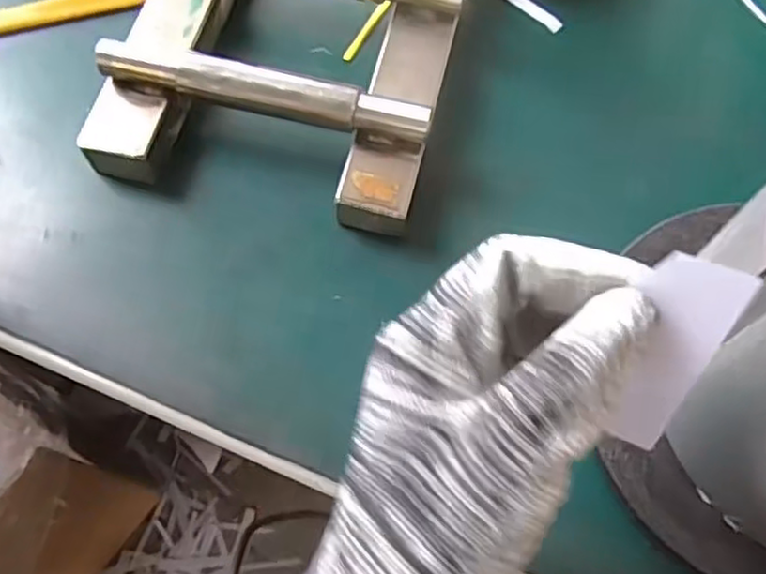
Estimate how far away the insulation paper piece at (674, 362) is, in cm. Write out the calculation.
Edge pixels: (721, 264), (606, 434)
Actual span ~ 5.8 cm
Span in pixels = sqrt((721 - 606)**2 + (434 - 264)**2) = 205 px
Focal length ~ 690 px
Depth = focal length * actual span / span in pixels = 690 * 5.8 / 205 = 19.5 cm
